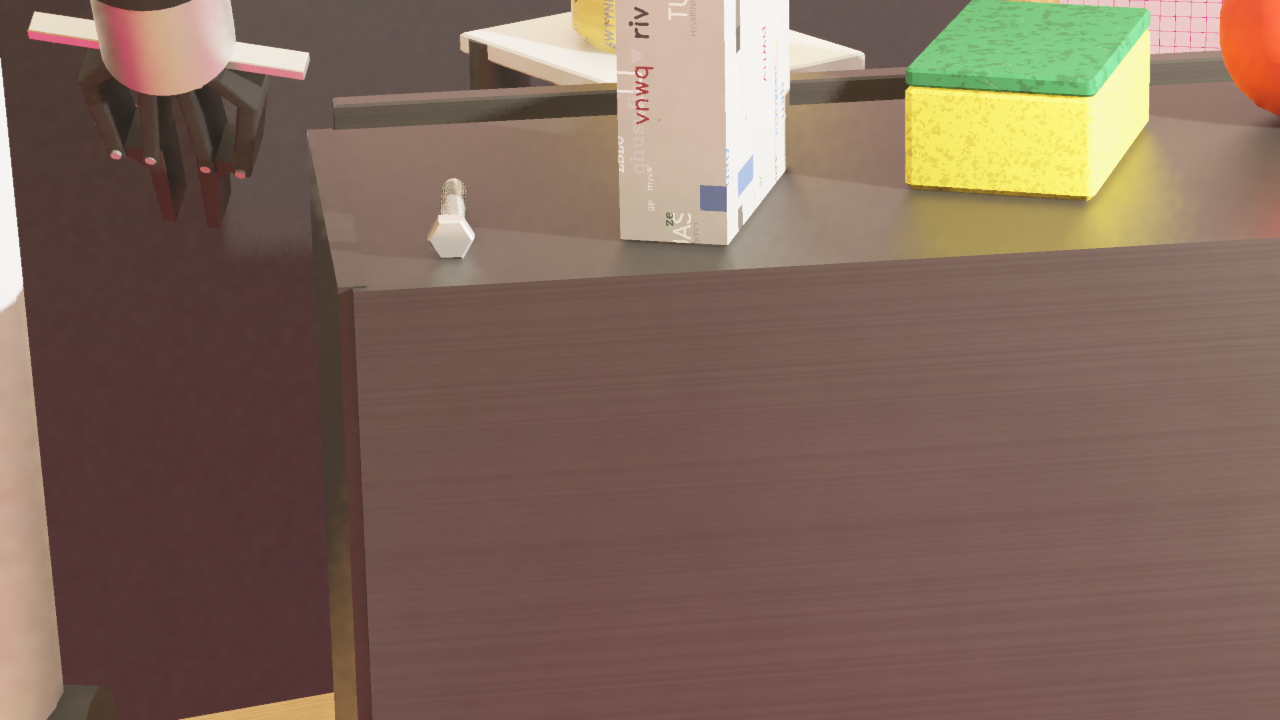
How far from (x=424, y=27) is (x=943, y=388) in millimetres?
771

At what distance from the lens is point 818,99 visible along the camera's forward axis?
149.9cm

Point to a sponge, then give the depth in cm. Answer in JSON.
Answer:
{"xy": [1027, 99], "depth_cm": 130.3}

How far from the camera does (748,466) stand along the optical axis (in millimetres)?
1270

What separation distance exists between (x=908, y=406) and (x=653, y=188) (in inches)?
4.06

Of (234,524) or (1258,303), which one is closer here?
(1258,303)

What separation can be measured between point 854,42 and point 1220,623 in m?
0.820

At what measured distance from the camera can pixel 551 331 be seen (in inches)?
49.11

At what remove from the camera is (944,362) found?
4.156ft

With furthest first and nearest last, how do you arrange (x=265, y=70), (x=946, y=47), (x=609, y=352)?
1. (x=265, y=70)
2. (x=946, y=47)
3. (x=609, y=352)

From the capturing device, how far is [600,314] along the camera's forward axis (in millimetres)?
1248

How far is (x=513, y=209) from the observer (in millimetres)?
1313

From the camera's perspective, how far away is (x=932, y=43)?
134.1 centimetres

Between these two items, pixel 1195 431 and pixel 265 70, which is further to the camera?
pixel 265 70

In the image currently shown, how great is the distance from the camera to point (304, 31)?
1.973 m

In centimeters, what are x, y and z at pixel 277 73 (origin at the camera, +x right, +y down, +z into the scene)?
(-14.7, -11.6, 167.6)

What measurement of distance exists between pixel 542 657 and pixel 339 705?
165 millimetres

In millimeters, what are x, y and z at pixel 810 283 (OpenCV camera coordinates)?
(52, -23, 1253)
